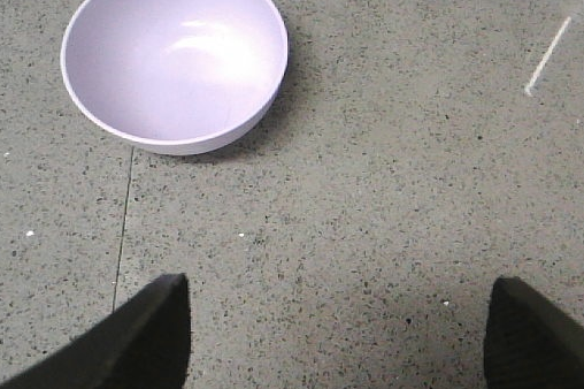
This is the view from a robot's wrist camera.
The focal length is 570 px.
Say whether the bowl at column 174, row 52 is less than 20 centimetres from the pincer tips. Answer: no
